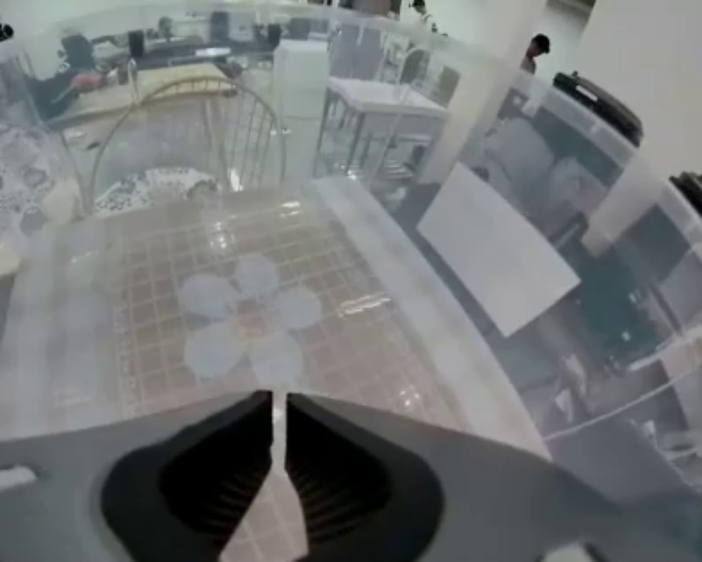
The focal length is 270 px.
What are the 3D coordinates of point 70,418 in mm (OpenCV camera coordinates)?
(-285, 160, 170)

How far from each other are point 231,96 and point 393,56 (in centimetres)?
20.3

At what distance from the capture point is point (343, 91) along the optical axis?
317 millimetres

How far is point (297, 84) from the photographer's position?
300mm

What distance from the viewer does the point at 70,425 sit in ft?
0.547

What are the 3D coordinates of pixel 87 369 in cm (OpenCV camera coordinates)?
(-28.4, 10.8, 20.1)

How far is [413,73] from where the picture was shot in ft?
0.857

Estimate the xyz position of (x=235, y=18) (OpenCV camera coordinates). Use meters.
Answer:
(-0.108, -0.293, 0.200)

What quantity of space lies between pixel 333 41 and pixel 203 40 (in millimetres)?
164

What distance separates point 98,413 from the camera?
0.187 metres

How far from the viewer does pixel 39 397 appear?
161 mm

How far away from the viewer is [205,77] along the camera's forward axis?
225 millimetres

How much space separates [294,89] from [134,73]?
7.99 inches

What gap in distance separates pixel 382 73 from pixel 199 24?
22.0 centimetres

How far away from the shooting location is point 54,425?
0.158 metres

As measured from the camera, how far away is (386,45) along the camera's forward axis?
25.6 centimetres

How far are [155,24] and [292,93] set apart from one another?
190 mm
